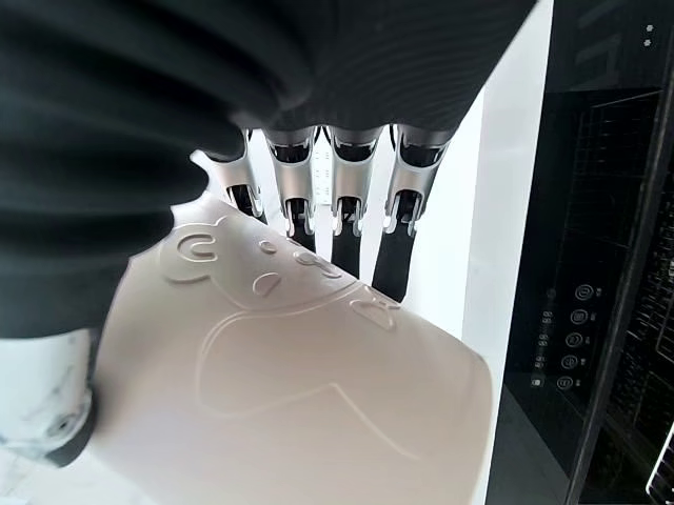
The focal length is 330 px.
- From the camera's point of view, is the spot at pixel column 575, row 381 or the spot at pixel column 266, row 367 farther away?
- the spot at pixel column 575, row 381
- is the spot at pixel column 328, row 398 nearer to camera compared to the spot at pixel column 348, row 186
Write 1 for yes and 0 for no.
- 1
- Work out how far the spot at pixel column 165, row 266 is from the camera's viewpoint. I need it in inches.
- About 3.5 in.
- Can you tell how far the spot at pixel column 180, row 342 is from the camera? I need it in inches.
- Looks like 3.1 in.
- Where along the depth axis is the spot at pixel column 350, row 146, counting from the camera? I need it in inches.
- It's roughly 4.6 in from the lens.
